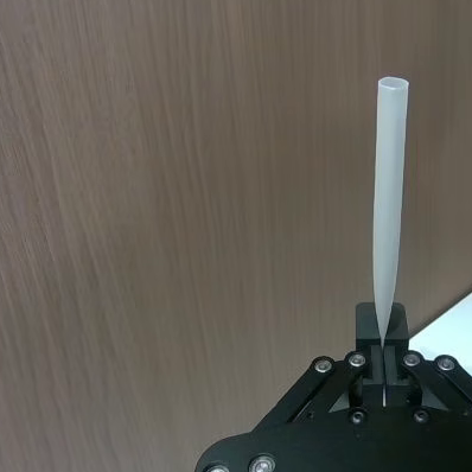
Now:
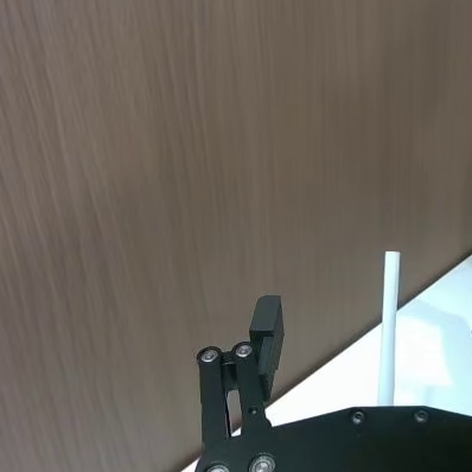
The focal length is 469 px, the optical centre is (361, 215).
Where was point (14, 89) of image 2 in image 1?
[12, 147]
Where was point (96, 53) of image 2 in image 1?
[92, 108]
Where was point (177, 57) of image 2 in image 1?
[174, 106]
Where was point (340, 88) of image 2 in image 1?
[343, 125]
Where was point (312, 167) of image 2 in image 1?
[314, 204]
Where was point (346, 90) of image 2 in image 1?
[349, 126]
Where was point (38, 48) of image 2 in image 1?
[35, 106]
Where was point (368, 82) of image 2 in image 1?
[372, 117]
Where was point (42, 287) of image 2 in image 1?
[38, 334]
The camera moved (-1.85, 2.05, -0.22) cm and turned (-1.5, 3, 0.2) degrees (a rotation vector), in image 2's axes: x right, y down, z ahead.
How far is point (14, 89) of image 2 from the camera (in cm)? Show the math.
Same point in image 1: (12, 147)
Lens distortion: too large to triangulate
Estimated depth ≈ 21.3 cm
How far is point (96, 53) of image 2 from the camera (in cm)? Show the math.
Same point in image 1: (92, 108)
Lens distortion: small
With the camera's turn undone = (92, 108) rotated by (1.5, -3, -0.2) degrees = (56, 92)
Disparity in x = 56 - 96 = -40 px
Pixels from centre = 56 - 361 = -305 px
Depth = (focal length · move right - pixels from centre · move ahead) / disparity = (469 · (-1.85) - (-305) · (-0.22)) / (-40) = (-867.65 - 67.1) / (-40) = -934.75 / (-40) = 23.4 cm
